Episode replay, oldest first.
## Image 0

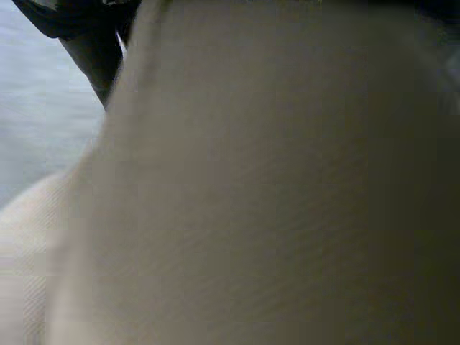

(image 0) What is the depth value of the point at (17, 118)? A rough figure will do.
570 millimeters.

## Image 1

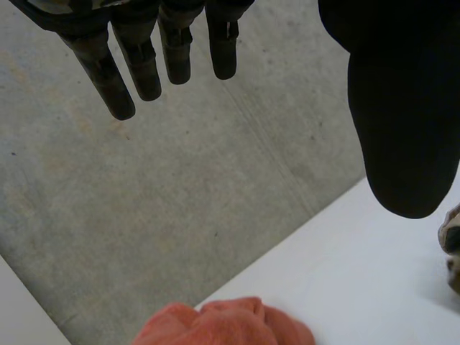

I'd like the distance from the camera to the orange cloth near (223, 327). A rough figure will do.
286 millimeters.

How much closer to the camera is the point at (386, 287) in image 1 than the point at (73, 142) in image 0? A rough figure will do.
285 millimeters.

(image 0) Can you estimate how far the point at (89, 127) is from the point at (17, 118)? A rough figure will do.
133 millimeters.

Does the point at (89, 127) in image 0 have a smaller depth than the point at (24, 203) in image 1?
No.

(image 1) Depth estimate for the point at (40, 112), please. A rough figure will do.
556 millimeters.

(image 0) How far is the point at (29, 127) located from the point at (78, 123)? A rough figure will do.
93 millimeters.

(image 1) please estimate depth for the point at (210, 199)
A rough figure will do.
615 millimeters.

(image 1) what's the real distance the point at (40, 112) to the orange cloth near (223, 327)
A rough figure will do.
537 millimeters.

